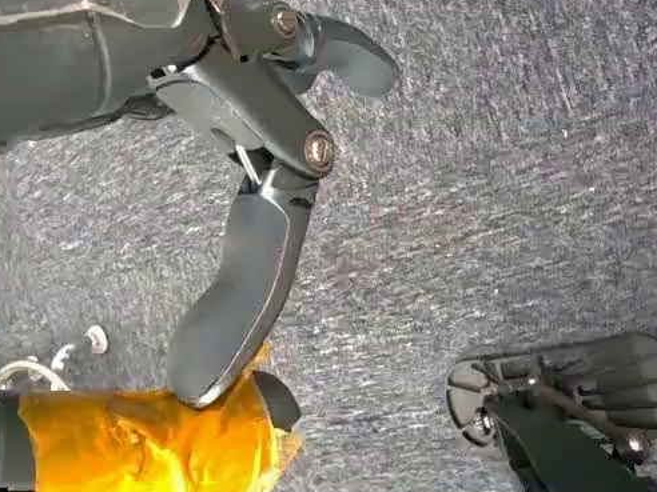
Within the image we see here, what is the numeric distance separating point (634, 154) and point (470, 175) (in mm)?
152

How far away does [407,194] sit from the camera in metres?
0.649

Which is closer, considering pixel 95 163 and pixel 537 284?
pixel 537 284

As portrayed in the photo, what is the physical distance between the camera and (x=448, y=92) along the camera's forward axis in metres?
0.614

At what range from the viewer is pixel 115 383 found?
91.6 cm

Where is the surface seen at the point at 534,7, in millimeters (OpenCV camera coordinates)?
(200, -232, 567)

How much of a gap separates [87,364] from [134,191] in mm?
317

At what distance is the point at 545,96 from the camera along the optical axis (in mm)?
571

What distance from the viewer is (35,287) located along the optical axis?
0.976 metres

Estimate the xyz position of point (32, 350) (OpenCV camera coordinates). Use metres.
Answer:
(-0.529, 0.186, 1.002)

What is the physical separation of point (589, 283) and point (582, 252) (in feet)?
0.102

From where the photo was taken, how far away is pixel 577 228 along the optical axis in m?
0.571

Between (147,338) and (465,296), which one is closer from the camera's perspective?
(465,296)

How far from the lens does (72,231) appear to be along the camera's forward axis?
912 mm

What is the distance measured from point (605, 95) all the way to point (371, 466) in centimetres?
49.7

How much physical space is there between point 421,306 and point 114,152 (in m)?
0.510

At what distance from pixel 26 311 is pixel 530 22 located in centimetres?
91.1

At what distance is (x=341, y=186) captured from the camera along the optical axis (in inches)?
26.99

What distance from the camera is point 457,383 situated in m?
0.637

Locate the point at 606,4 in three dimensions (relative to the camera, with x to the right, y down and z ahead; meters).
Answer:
(0.256, -0.222, 0.538)

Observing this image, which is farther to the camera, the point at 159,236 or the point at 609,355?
the point at 159,236
